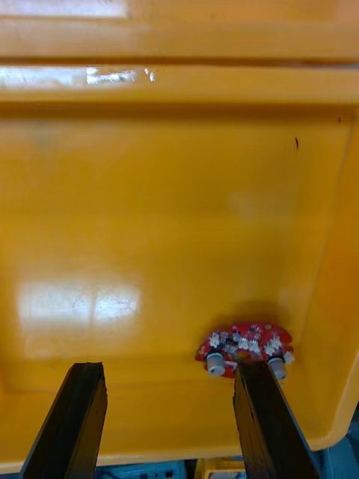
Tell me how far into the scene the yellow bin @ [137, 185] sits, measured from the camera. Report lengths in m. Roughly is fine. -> Approx. 0.22m
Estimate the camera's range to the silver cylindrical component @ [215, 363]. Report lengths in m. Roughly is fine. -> Approx. 0.27m
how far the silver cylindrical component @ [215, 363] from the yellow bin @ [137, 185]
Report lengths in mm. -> Approx. 180mm
